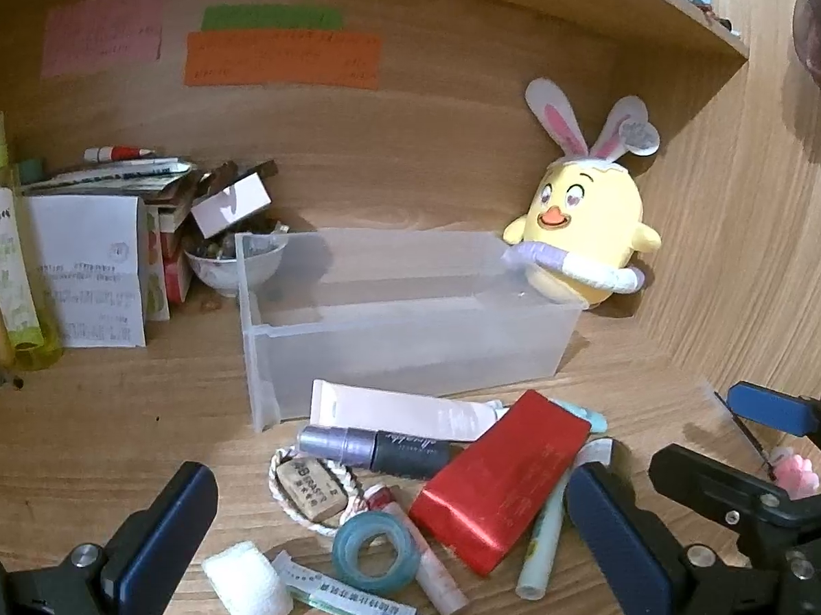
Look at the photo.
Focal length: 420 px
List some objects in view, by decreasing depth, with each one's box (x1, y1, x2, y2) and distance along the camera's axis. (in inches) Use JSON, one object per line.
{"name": "yellow chick plush toy", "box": [503, 79, 660, 306], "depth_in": 15.8}
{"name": "white bowl", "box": [185, 241, 286, 298], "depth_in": 14.2}
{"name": "red box", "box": [164, 248, 193, 304], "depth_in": 13.5}
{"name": "clear plastic bin", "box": [237, 229, 583, 431], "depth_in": 10.2}
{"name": "white ointment tube", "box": [310, 379, 502, 442], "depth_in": 9.9}
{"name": "red box", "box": [409, 391, 590, 575], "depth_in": 7.8}
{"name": "teal tape roll", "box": [332, 511, 420, 596], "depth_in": 7.3}
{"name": "white ointment tube", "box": [515, 438, 615, 601], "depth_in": 7.0}

